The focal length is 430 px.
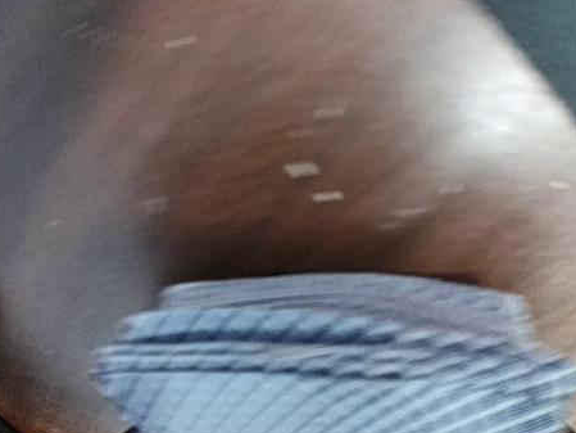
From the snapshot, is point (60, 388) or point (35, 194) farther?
point (60, 388)

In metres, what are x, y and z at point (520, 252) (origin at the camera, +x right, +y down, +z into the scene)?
(0.039, 0.006, 0.065)

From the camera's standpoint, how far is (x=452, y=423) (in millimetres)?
53

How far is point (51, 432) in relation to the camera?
118 millimetres

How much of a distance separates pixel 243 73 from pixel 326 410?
0.046 metres

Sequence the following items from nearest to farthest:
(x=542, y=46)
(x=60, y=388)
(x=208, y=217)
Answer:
(x=542, y=46) < (x=208, y=217) < (x=60, y=388)

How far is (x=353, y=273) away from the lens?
7.0 centimetres

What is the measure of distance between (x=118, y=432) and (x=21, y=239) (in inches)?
2.68

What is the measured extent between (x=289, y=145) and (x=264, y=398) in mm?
35

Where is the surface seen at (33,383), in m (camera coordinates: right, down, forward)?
(-0.073, 0.046, 0.102)

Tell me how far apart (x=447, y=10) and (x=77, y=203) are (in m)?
0.063

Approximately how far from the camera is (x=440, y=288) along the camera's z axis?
6.6cm

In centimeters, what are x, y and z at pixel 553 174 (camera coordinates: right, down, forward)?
(4.0, -0.6, 5.6)

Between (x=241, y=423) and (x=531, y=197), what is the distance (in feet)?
0.182

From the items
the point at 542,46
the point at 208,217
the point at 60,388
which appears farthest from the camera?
the point at 60,388

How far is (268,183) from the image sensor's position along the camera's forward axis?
6.2 centimetres

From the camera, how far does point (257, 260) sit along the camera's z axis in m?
0.070

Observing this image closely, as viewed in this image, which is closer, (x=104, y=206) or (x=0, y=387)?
(x=104, y=206)

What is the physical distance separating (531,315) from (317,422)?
0.047 metres

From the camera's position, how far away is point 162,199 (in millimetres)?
65

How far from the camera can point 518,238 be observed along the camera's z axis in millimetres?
63

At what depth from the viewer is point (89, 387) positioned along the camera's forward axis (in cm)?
9.8
